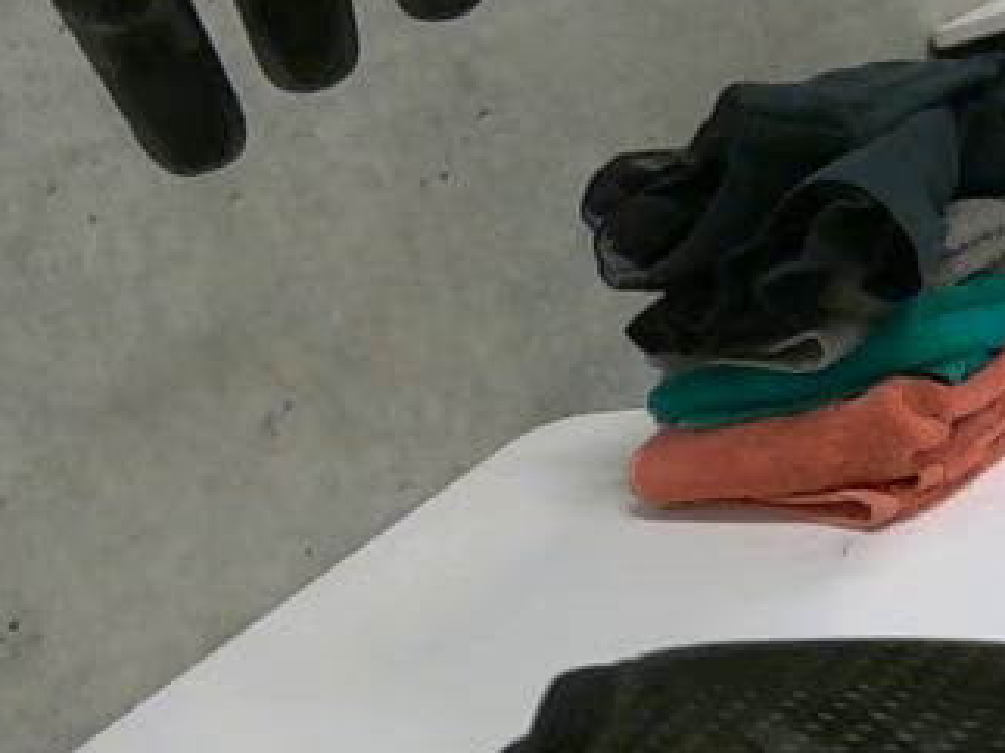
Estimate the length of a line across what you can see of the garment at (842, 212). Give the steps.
Real size ≈ 10.3 cm
Edge pixels: (800, 86), (872, 298)
Size in pixels = √((872 - 800)² + (298 - 86)²) = 224 px
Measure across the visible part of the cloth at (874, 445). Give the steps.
Real size ≈ 6.3 cm
Edge pixels: (861, 396), (895, 519)
Size in pixels = √((895 - 861)² + (519 - 396)²) = 128 px
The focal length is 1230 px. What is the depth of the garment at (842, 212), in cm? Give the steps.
Distance = focal length × real size / size in pixels = 1230 × 10.3 / 224 = 56.6 cm
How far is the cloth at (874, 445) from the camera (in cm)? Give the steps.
Distance = focal length × real size / size in pixels = 1230 × 6.3 / 128 = 60.5 cm
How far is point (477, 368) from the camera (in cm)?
94.9
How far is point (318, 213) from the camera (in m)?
0.836
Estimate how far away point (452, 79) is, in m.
0.945
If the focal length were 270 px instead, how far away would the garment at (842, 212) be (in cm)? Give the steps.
Distance = focal length × real size / size in pixels = 270 × 10.3 / 224 = 12.4 cm
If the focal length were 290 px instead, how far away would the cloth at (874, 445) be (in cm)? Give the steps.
Distance = focal length × real size / size in pixels = 290 × 6.3 / 128 = 14.3 cm
